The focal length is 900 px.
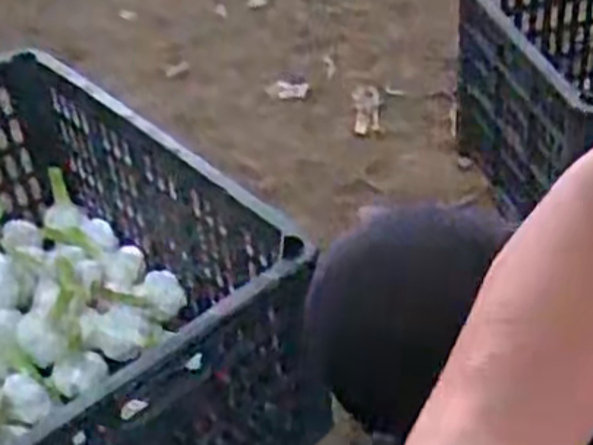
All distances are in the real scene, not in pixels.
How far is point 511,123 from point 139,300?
0.393 m

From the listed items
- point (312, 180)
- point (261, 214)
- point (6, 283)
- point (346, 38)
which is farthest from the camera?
point (346, 38)

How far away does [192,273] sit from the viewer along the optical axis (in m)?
0.871

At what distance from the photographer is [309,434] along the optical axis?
76.3cm

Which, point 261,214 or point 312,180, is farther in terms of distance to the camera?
point 312,180

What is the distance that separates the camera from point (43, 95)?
0.895 m

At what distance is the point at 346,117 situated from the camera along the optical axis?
1.183m

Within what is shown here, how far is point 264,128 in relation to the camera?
1.175 metres

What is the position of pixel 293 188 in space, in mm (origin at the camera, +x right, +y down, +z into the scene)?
(-1, -39, 1044)

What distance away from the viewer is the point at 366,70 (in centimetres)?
117.9

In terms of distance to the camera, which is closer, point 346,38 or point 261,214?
point 261,214

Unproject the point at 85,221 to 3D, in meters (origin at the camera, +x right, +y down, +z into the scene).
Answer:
(-0.218, 0.001, 0.979)

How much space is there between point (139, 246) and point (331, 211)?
23.4cm

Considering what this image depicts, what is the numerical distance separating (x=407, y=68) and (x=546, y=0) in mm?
228

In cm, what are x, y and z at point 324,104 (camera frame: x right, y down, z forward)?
(3.8, -15.1, 117.8)

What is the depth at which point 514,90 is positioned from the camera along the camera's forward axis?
0.815 metres

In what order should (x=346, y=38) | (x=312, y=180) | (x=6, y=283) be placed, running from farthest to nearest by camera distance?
(x=346, y=38), (x=312, y=180), (x=6, y=283)

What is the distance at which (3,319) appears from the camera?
2.689 ft

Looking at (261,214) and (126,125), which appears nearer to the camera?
(261,214)

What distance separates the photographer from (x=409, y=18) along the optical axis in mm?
1295

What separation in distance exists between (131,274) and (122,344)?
0.275 ft

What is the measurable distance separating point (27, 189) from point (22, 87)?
0.141 m

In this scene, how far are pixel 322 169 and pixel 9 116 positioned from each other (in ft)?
1.104
